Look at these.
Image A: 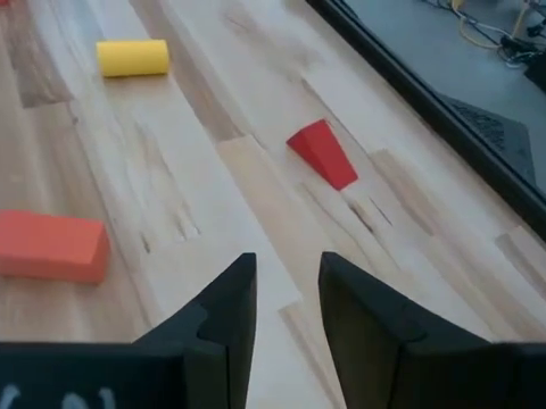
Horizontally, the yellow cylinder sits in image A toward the left.
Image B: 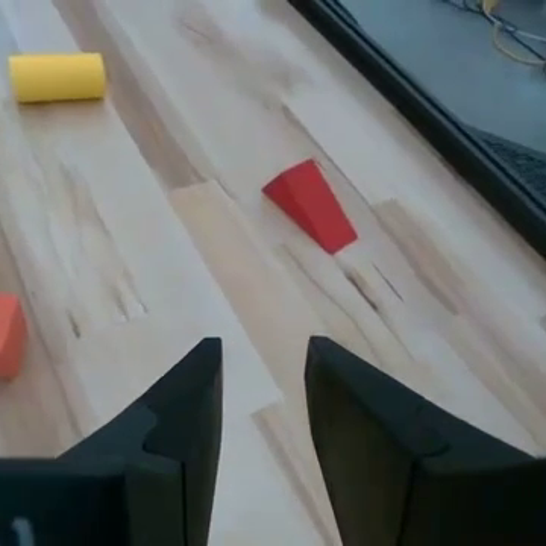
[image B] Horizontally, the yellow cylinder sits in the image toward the left.
